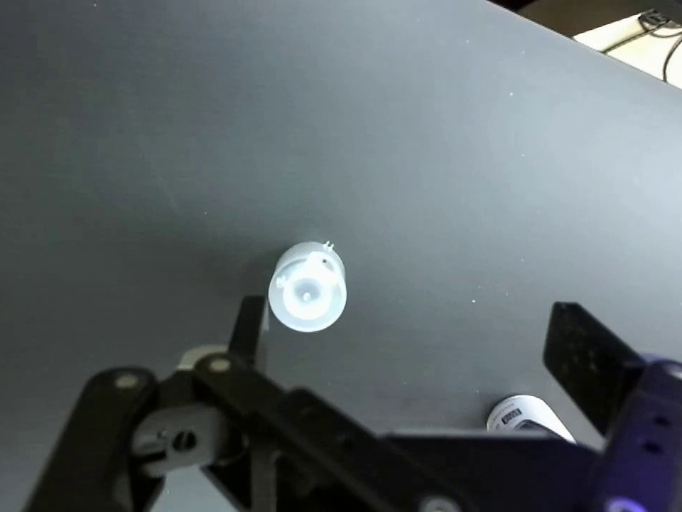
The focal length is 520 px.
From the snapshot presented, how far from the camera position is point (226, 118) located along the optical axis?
411 millimetres

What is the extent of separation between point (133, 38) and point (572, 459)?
0.413m

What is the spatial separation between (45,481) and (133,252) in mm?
382

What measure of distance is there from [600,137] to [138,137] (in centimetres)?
36.7

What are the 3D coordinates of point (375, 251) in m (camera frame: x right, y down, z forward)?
(0.029, -0.004, 0.443)

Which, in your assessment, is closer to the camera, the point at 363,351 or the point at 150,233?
the point at 150,233

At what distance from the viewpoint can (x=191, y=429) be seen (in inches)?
4.40

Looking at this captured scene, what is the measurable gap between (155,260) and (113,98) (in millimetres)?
135

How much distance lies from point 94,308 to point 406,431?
0.994 feet

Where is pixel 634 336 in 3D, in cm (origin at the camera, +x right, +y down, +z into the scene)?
(25.5, 7.0, 46.9)

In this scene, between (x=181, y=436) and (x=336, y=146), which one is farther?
(x=336, y=146)

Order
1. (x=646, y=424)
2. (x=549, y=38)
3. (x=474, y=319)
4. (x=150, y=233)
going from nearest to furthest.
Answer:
(x=646, y=424)
(x=549, y=38)
(x=150, y=233)
(x=474, y=319)

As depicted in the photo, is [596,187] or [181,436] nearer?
[181,436]

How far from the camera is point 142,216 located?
1.407 ft

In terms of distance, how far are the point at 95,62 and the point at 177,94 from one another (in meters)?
0.067

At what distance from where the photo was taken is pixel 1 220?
16.74 inches

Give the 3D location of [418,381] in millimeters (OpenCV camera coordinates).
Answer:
(70, 113, 475)

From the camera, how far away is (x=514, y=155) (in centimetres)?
42.5

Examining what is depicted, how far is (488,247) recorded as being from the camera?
444 mm

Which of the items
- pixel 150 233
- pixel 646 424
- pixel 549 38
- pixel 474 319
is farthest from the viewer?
pixel 474 319

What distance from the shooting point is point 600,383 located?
5.29 inches

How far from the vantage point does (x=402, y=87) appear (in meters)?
0.409

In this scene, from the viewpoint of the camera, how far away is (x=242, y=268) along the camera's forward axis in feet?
1.454
